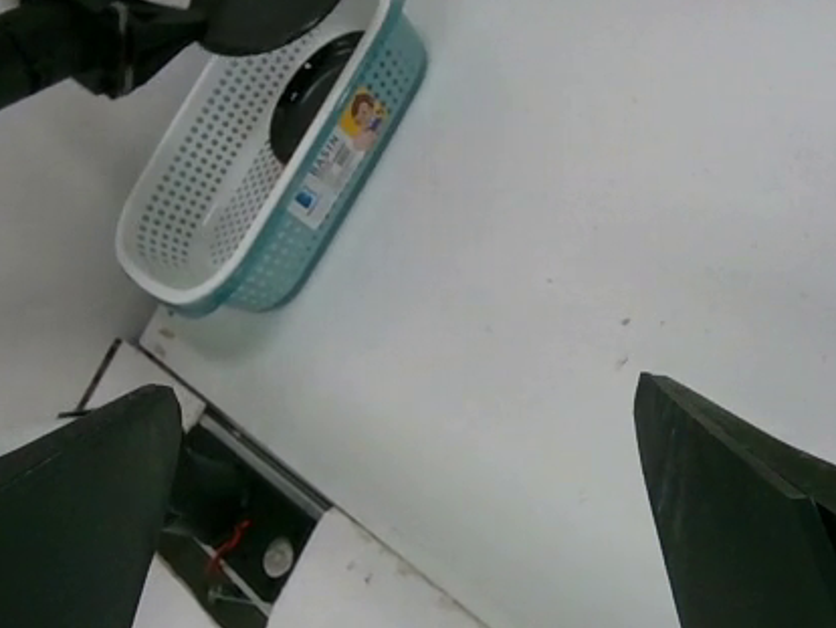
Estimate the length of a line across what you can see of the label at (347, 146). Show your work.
Physical span ≈ 12.3 cm
Edges: (303, 223), (375, 99)
Apparent span = √((375 − 303)² + (223 − 99)²) = 143 px
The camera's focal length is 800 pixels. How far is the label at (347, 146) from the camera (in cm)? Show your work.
Distance = focal length × physical span / apparent span = 800 × 12.3 / 143 = 68.8 cm
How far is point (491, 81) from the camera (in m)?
0.674
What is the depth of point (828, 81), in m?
0.484
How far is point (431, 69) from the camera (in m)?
0.732
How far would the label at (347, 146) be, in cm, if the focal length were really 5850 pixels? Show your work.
Distance = focal length × physical span / apparent span = 5850 × 12.3 / 143 = 503.2 cm
